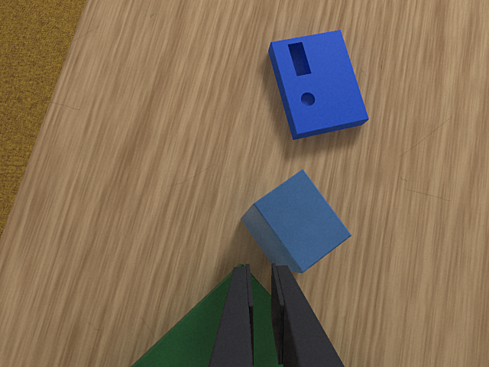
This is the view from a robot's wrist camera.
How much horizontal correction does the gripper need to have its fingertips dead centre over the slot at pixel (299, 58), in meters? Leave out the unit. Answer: 0.18
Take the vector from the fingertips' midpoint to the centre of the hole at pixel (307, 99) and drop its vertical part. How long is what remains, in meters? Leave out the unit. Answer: 0.15
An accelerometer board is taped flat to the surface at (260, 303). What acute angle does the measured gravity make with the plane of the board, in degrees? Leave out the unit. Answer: 90
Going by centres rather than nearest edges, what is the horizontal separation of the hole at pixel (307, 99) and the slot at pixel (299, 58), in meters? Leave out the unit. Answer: 0.04
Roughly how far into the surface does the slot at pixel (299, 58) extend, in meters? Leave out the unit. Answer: 0.01
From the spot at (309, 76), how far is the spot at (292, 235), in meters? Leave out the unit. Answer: 0.16
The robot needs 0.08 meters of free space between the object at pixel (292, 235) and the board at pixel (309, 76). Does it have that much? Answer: no
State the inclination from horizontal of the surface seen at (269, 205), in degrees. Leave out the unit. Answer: 0
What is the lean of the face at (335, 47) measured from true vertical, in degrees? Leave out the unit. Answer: 90
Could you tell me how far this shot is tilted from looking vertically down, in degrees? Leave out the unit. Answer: 12
